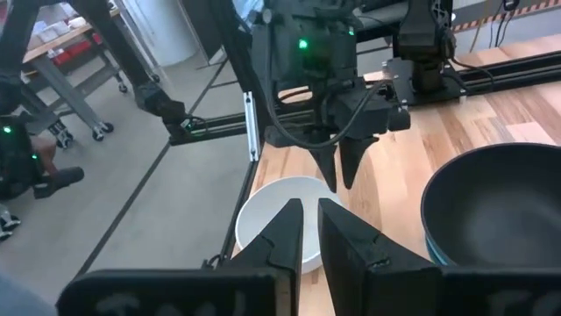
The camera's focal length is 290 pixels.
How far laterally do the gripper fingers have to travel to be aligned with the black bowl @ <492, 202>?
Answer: 21.3 cm right
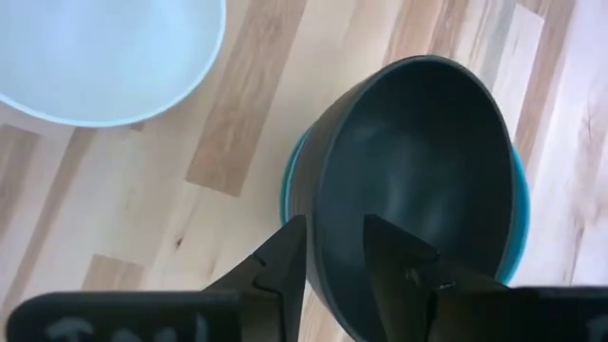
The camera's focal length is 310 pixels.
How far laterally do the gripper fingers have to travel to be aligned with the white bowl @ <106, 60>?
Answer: 16.1 cm left
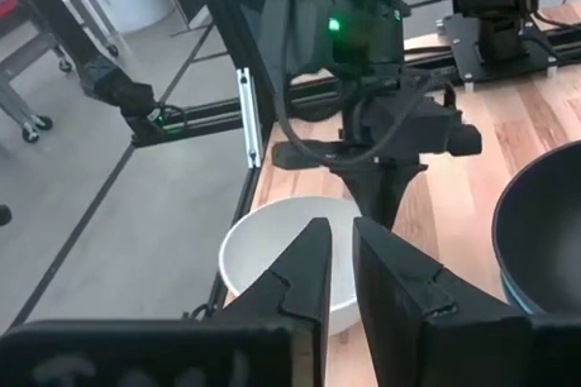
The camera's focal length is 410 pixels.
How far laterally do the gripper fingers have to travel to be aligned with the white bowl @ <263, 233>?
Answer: 4.8 cm left
